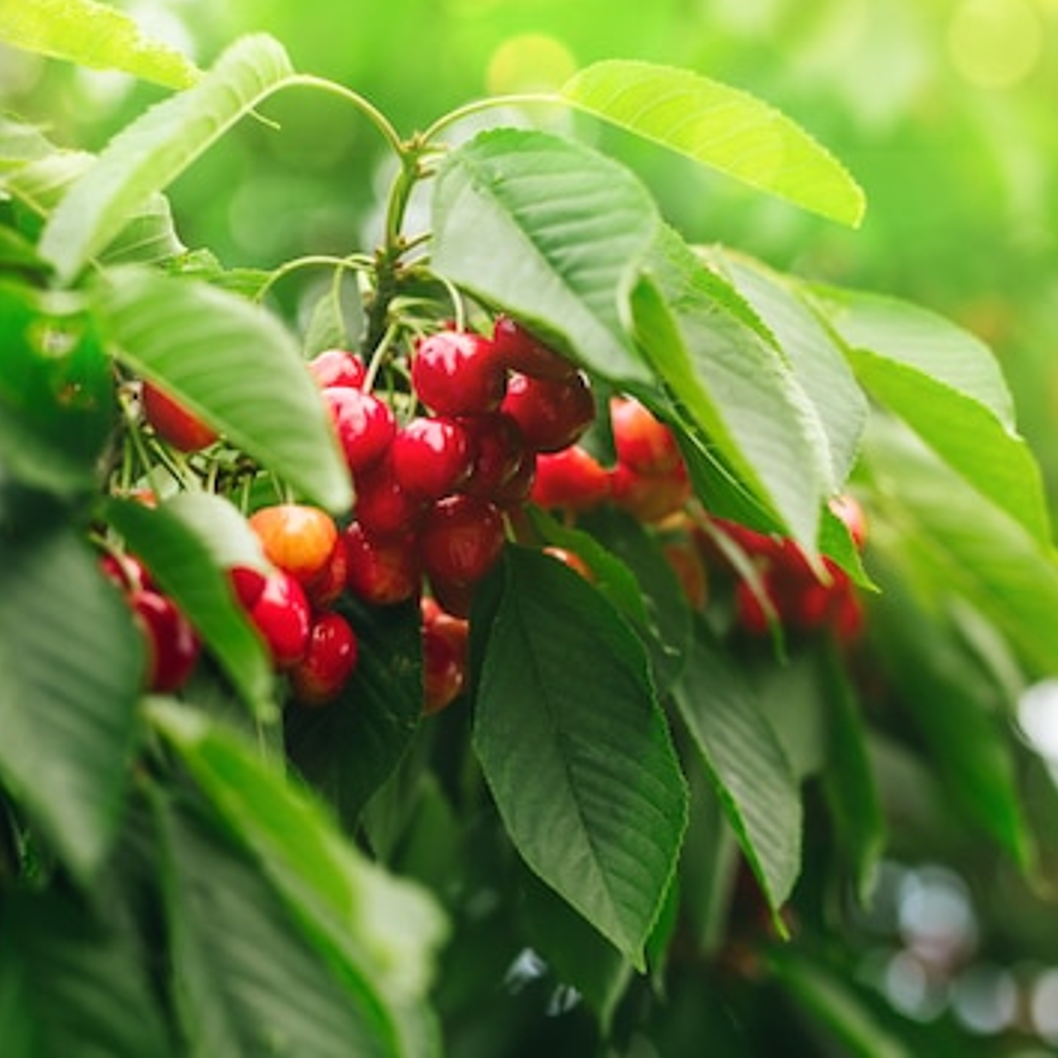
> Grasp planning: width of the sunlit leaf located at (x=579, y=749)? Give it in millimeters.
41
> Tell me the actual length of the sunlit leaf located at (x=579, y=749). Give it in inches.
3.7
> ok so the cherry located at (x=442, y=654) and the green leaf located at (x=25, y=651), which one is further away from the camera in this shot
cherry
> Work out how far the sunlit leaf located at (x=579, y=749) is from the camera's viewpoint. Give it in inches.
24.5
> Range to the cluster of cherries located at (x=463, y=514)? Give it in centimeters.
63.5
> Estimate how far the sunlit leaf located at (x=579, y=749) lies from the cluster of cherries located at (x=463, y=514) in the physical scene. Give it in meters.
0.059
